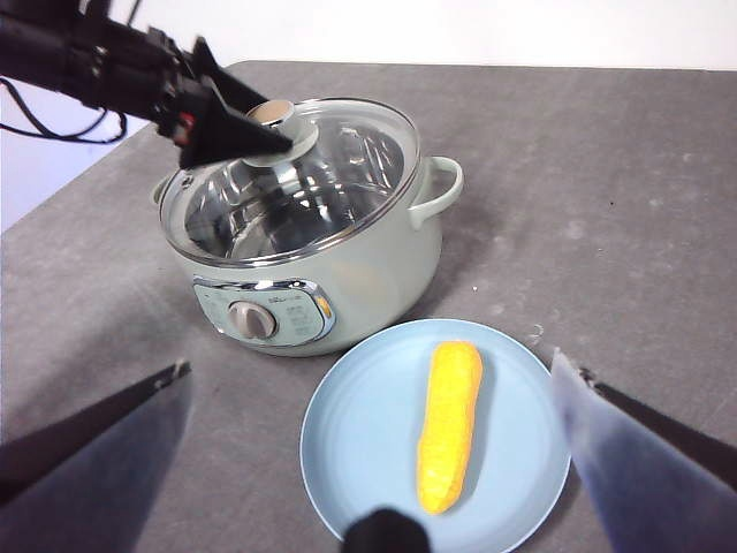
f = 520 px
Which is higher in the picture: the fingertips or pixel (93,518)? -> the fingertips
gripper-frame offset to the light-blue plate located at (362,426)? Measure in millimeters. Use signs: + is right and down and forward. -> (-12, +192, +229)
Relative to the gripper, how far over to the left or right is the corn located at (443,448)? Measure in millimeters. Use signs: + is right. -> +47
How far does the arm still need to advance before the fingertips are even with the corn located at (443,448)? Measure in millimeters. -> 180
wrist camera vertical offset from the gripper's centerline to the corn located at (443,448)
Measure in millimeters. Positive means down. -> +173
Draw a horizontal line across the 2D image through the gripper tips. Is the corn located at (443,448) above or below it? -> below
